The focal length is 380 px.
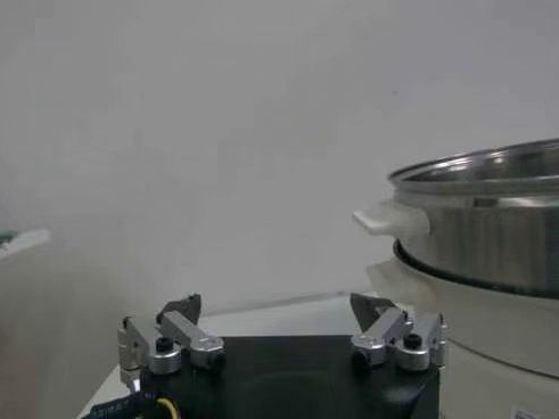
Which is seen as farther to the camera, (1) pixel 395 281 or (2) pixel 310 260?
(2) pixel 310 260

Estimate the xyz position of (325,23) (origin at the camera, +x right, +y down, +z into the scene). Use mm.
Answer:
(72, -298, 610)

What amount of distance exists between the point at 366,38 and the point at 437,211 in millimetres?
430

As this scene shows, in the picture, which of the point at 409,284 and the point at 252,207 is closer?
the point at 409,284

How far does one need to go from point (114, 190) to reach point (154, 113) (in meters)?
0.158

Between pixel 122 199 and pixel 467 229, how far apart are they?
1.890ft

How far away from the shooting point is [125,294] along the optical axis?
2.276 feet

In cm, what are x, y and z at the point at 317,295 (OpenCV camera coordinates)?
(6.7, 15.5, 68.1)

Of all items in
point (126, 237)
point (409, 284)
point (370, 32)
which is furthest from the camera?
point (126, 237)

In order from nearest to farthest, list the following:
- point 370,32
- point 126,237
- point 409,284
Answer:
point 409,284 < point 370,32 < point 126,237

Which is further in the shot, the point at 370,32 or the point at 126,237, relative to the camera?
the point at 126,237

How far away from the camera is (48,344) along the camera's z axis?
28.16 inches

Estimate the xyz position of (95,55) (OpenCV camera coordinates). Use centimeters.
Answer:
(-31.7, -26.5, 62.5)

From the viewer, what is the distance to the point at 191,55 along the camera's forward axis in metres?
0.622

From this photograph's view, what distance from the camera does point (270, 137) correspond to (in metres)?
0.640

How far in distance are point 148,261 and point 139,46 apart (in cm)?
37.7

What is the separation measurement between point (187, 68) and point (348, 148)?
0.303m

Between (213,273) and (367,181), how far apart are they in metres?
0.317

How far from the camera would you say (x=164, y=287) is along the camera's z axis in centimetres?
68.9

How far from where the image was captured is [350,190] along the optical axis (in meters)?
0.651

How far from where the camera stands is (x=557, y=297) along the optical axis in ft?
0.766

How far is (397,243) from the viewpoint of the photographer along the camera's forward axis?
368mm

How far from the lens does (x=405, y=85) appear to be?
62.2 centimetres
